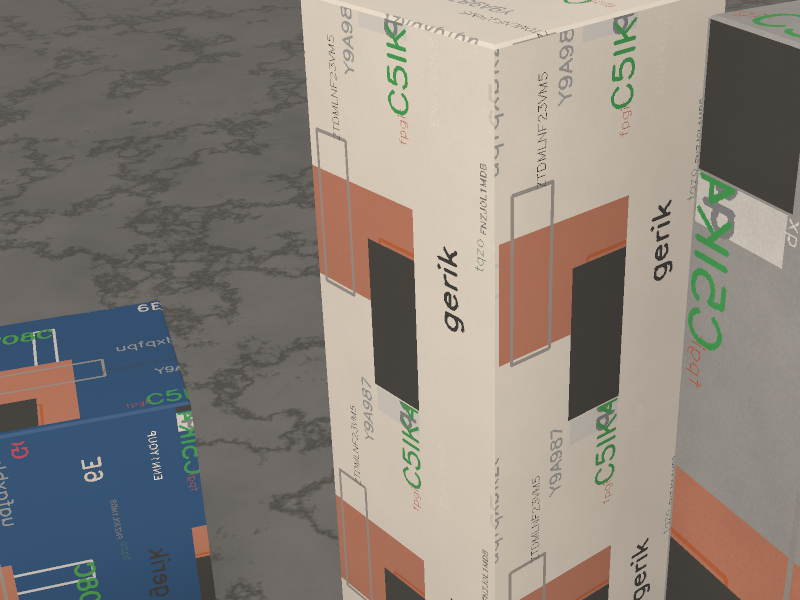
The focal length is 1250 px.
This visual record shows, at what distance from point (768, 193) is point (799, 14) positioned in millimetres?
37

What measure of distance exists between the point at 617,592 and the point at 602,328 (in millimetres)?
89

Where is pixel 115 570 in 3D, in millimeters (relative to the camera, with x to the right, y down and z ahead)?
(-90, 86, 399)

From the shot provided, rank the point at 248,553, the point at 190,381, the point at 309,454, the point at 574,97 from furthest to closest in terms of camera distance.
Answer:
1. the point at 190,381
2. the point at 309,454
3. the point at 248,553
4. the point at 574,97

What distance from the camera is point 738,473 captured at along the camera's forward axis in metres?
0.279

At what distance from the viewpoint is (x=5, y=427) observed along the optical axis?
37.1cm

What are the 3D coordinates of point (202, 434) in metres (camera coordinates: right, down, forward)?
(-0.080, 0.054, 0.506)

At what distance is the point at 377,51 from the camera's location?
28.5 cm

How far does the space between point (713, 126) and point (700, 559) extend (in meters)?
0.107

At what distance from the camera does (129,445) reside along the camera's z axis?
1.249 feet

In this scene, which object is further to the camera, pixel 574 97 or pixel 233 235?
pixel 233 235

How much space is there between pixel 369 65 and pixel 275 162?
499mm

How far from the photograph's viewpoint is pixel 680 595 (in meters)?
0.313

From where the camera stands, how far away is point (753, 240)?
25.6 centimetres

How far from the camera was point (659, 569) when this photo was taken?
14.32 inches

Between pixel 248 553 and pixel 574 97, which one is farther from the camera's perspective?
pixel 248 553

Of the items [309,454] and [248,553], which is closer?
[248,553]

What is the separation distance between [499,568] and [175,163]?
523mm

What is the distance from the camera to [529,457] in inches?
12.07

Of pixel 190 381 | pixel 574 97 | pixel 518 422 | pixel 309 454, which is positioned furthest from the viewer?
pixel 190 381

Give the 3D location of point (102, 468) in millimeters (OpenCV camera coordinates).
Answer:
(-90, 51, 381)

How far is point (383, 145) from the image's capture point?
0.966ft

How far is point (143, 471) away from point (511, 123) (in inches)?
7.21
